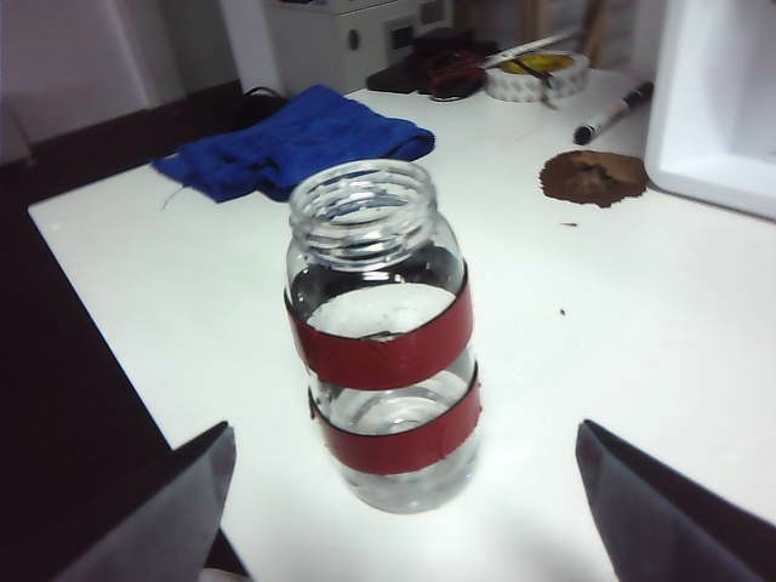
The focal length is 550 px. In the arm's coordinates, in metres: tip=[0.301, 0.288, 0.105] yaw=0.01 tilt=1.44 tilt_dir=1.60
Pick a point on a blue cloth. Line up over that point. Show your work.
Blue cloth: pixel (297, 150)
Spot straight below the gripper: below the image
Gap right in the image ~ -0.090 m
Gap up in the image ~ 0.375 m
Image right, in the arm's axes = (cos(yaw), sin(yaw)) = (cos(0.01), sin(0.01)) = (1.000, 0.010)
Image up, in the arm's axes = (-sin(yaw), cos(yaw)) = (-0.010, 1.000)
Move = gap right * image right + gap up * image up = -0.090 * (1.000, 0.010) + 0.375 * (-0.010, 1.000) = (-0.094, 0.374) m
New position = tip + move = (0.301, 0.288) + (-0.094, 0.374) = (0.207, 0.662) m
Length of the move = sqrt((-0.094)**2 + 0.374**2) = 0.386 m
Lined up before the move (within 0.02 m)? 0.386 >= 0.02, so no
